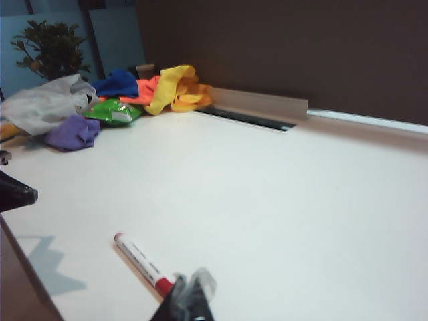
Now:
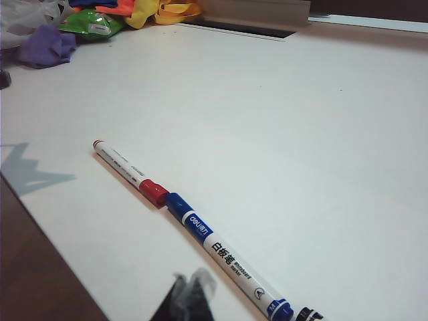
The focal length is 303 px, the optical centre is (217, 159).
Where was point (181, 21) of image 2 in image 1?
[194, 108]
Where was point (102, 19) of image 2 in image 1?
[125, 108]
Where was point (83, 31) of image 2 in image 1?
[107, 118]
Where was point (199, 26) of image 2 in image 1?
[210, 114]
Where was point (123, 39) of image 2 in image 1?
[142, 125]
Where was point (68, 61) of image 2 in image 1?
[92, 145]
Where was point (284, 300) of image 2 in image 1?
out of view
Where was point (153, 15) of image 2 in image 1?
[169, 104]
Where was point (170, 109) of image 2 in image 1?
[183, 201]
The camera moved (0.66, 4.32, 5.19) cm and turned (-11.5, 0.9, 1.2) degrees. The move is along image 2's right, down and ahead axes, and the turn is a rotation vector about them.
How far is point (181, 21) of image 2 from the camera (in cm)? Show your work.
Match in image 1: (194, 108)
Lens distortion: small
Without the rotation = (194, 108) rotated by (11.5, -0.9, -1.2) degrees = (186, 43)
Shift in y = 43 - 21 = 22 px
Pixels from centre = 43 - 159 = -116 px
Depth = (focal length · move down - pixels from centre · move ahead) / shift = (303 · 4.32 - (-116) · 5.19) / 22 = (1308.96 - (-602.04)) / 22 = 1911 / 22 = 86.9 cm
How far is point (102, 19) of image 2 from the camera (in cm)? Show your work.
Match in image 1: (125, 108)
Lens distortion: small
Without the rotation = (125, 108) rotated by (11.5, -0.9, -1.2) degrees = (113, 44)
Shift in y = 44 - 19 = 25 px
Pixels from centre = 44 - 159 = -115 px
Depth = (focal length · move down - pixels from centre · move ahead) / shift = (303 · 4.32 - (-115) · 5.19) / 25 = (1308.96 - (-596.85)) / 25 = 1905.81 / 25 = 76.2 cm
